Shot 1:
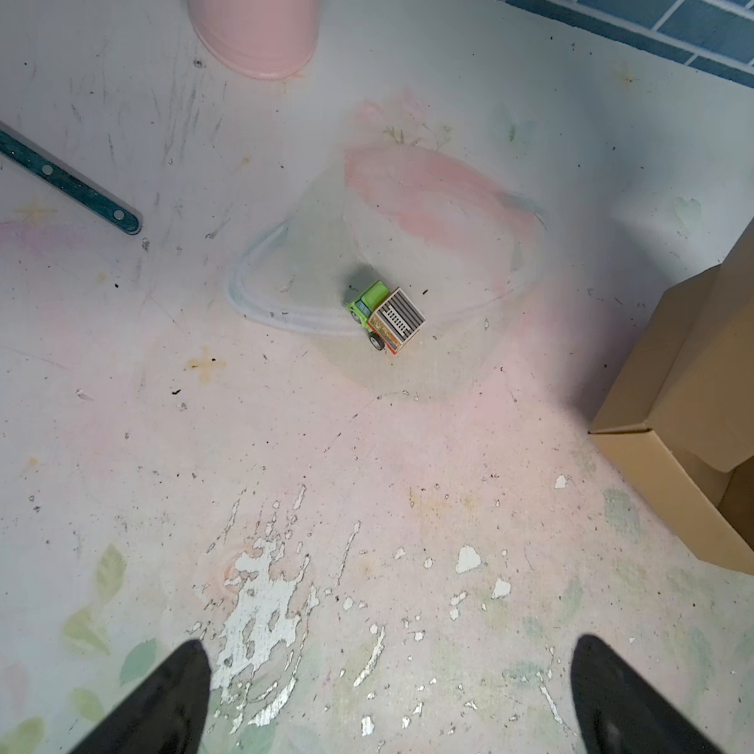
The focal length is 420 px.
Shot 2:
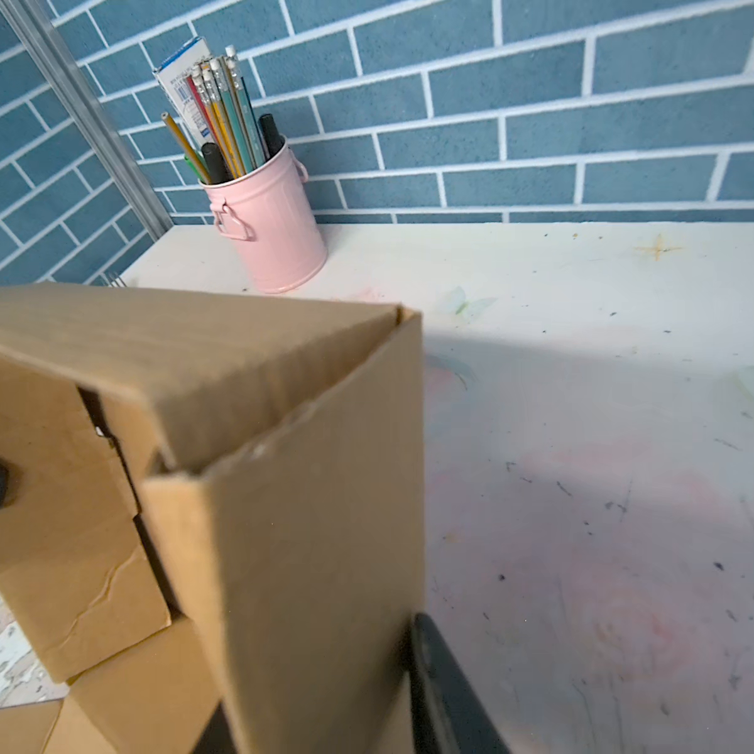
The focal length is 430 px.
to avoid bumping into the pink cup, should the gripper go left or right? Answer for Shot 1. right
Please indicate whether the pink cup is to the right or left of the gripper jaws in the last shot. left
